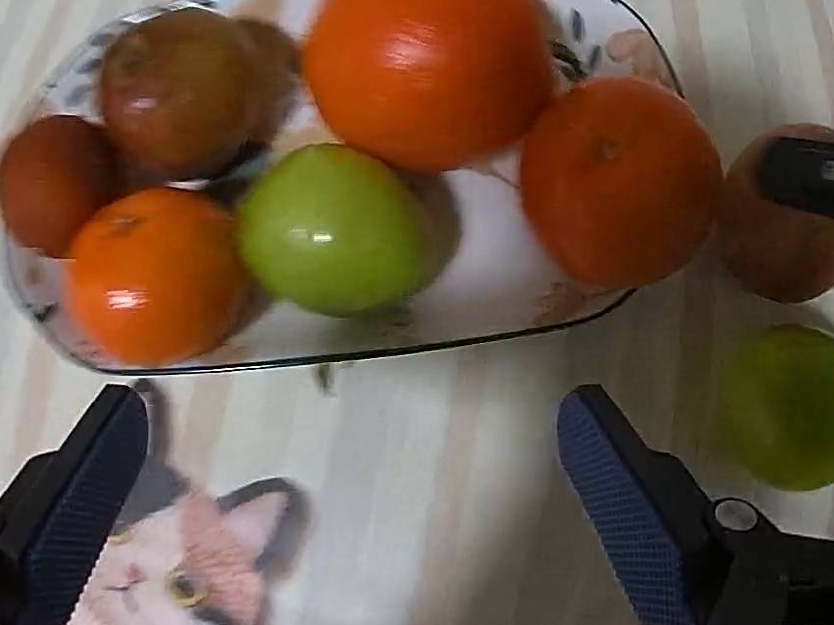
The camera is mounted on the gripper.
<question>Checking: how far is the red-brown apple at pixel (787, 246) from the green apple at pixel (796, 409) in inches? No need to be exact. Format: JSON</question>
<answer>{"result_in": 2}</answer>
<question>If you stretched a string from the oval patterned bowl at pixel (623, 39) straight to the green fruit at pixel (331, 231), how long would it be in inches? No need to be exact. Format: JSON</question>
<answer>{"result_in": 6}</answer>
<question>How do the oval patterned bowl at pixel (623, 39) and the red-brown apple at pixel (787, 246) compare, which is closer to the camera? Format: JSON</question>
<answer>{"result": "red-brown apple"}</answer>
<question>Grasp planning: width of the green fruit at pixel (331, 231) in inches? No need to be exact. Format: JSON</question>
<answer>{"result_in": 2}</answer>
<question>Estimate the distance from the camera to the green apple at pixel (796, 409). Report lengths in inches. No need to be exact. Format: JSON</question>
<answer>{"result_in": 6}</answer>
